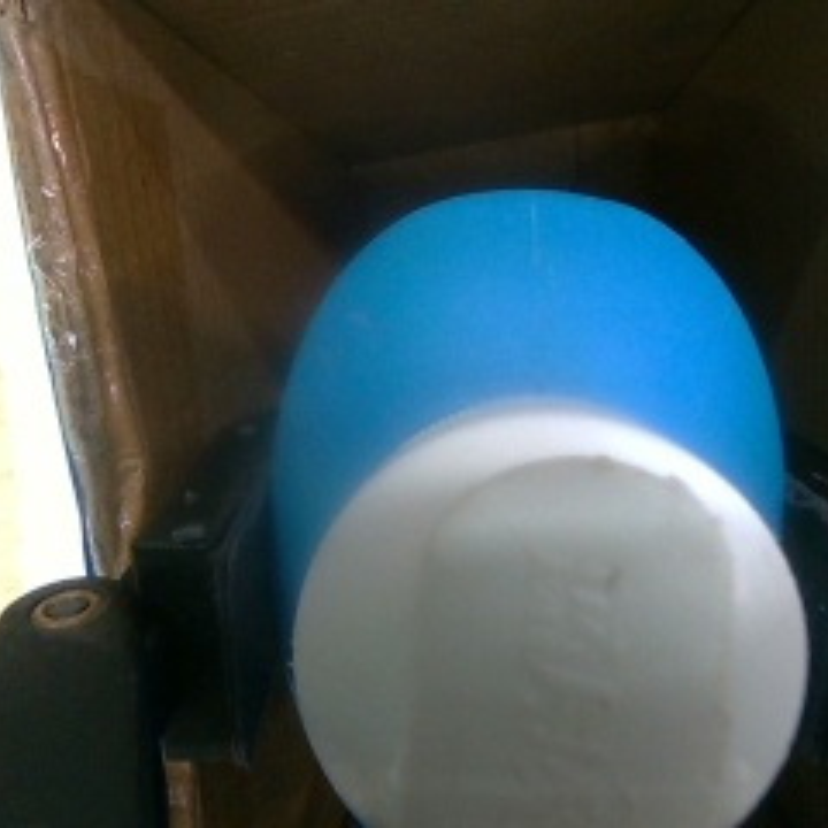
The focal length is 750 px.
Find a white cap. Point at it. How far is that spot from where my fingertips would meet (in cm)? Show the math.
Where the fingertips would meet: pixel (495, 457), depth ≈ 11.2 cm
White cap: pixel (553, 650), depth ≈ 5.7 cm
Ahead = object depth - fingertip depth = 5.7 - 11.2 = -5.5 cm
Right of the fingertips ≈ -0.1 cm
Down from the fingertips ≈ 1.1 cm
Distance = √(ahead² + right² + down²) = √((-5.5)² + (-0.1)² + 1.1²) = 5.6 cm
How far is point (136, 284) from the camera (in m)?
0.074
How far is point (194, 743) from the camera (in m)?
0.074
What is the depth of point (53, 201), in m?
0.078
